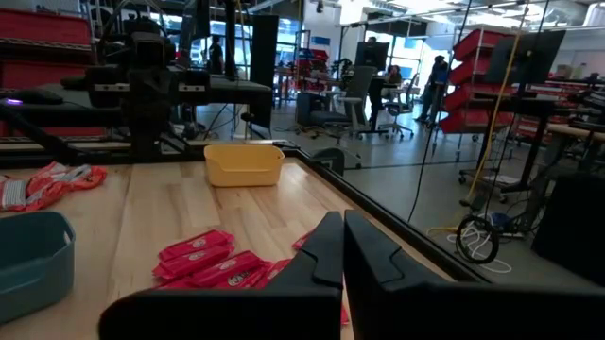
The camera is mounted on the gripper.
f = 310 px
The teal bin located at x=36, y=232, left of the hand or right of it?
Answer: left
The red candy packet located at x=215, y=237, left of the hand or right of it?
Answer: left
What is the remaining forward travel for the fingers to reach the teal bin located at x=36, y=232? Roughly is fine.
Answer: 19 centimetres
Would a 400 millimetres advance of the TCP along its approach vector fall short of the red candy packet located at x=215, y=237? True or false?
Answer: false
